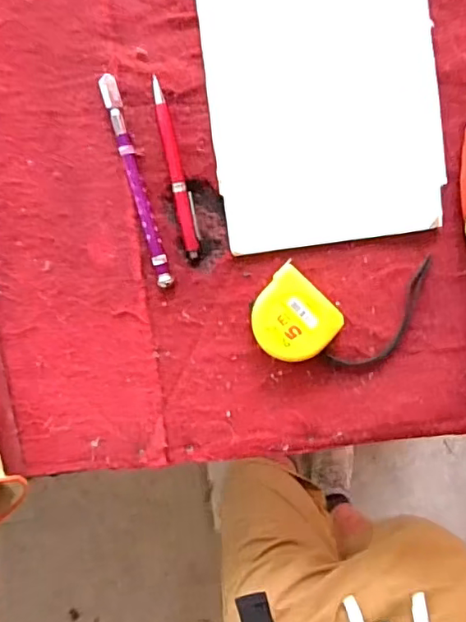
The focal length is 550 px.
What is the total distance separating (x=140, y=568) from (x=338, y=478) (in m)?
0.623

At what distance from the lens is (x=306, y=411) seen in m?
0.483

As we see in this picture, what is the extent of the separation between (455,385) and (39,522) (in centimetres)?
123.2

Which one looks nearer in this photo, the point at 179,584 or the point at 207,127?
the point at 207,127

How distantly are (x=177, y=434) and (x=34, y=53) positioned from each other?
334 mm

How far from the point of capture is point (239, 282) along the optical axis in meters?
0.478

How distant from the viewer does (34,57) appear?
466 millimetres

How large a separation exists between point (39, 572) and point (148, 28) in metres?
1.367

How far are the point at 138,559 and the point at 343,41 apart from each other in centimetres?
138.9

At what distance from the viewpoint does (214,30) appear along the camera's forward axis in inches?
18.05

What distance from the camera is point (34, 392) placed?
0.486m

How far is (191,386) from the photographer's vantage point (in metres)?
0.483

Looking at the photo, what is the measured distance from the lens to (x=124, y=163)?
1.508ft

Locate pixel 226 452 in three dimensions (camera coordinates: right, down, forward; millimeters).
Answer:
(-6, 127, 487)

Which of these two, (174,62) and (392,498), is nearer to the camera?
(174,62)

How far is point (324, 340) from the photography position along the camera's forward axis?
45.3 centimetres

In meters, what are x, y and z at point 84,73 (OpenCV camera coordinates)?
(-0.119, -0.189, 0.465)

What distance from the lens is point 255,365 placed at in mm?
481

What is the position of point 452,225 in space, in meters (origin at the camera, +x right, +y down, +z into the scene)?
(0.185, -0.070, 0.466)

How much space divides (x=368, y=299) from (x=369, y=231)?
57mm

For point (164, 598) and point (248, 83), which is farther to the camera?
point (164, 598)
